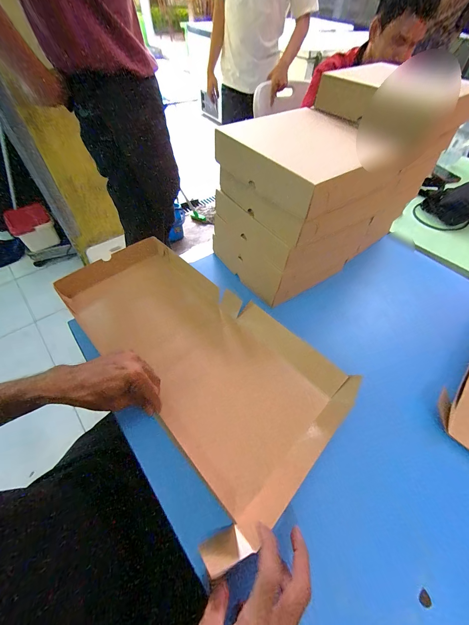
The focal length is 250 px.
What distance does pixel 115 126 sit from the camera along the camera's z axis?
0.619 meters

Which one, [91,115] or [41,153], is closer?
[91,115]

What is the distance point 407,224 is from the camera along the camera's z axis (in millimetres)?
734

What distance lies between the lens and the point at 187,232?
202.7 cm

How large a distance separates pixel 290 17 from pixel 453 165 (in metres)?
1.147

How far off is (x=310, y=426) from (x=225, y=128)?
1.698ft

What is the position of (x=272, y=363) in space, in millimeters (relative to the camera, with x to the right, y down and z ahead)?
(68, 90, 437)

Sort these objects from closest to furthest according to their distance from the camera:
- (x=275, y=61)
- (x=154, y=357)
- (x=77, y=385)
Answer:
(x=77, y=385)
(x=154, y=357)
(x=275, y=61)

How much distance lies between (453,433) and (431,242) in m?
0.558

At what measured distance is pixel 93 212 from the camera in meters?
1.352

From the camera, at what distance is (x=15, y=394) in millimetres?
295

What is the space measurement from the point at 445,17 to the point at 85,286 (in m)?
2.076

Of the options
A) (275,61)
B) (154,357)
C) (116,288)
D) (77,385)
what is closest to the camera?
(77,385)

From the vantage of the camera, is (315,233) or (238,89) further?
(238,89)

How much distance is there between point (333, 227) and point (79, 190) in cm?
133.2

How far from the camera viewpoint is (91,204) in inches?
51.74

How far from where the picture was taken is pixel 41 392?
0.295 meters

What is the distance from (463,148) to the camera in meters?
0.968

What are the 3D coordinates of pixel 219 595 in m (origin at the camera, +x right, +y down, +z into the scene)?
(-0.015, 0.284, 0.248)

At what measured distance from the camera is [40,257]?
1.619 meters

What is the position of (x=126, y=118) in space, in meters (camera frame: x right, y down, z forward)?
(-0.261, -0.467, 0.594)

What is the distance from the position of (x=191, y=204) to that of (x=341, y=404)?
8.228 feet

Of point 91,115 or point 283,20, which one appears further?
point 283,20
